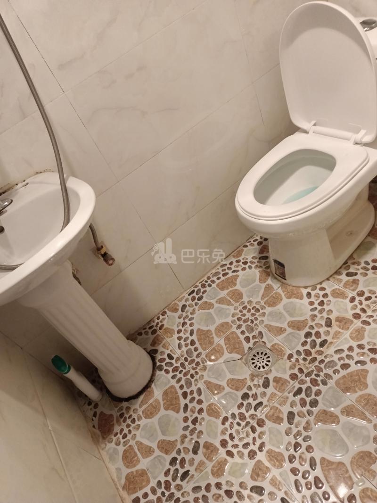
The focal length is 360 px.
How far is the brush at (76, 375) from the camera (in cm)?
131.0
